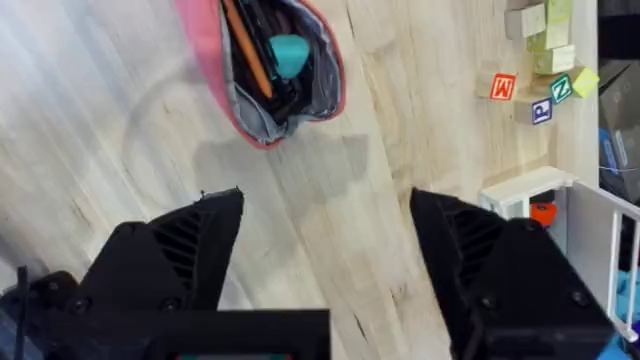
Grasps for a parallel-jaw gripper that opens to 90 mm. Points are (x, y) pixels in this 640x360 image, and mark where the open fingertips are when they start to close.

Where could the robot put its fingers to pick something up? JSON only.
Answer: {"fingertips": [[486, 105], [493, 65]]}

